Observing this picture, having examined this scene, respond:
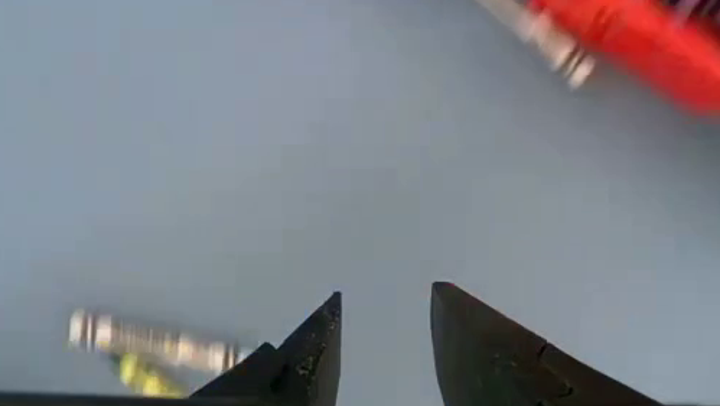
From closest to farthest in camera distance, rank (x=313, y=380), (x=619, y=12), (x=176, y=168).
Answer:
(x=313, y=380), (x=619, y=12), (x=176, y=168)

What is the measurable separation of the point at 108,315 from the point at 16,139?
0.08 metres

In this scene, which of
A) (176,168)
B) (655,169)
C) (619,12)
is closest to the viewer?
(619,12)

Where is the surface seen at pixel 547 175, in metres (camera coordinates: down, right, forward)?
(-0.012, 0.081, 0.209)

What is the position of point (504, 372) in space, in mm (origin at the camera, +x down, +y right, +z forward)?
(24, 20, 67)

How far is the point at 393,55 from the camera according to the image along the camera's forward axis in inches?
7.83

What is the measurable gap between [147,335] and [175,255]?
0.04 metres

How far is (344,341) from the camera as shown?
204mm

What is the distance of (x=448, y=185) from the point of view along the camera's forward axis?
0.20m

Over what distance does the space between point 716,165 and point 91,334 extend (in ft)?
0.93

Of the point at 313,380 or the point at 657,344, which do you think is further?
the point at 657,344

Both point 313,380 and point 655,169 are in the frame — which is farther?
point 655,169

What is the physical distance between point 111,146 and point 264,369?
161 millimetres

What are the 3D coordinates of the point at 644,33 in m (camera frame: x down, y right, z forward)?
(-0.058, 0.098, 0.169)

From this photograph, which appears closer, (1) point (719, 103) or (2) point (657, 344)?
(1) point (719, 103)

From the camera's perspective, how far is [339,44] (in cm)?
19.6

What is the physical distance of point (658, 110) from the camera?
0.21m

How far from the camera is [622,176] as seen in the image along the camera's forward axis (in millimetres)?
213

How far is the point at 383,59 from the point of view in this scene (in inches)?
7.81

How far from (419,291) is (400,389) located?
4.6 cm

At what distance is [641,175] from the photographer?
0.700ft

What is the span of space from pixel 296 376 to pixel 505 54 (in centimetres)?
18.0

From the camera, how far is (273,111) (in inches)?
7.66
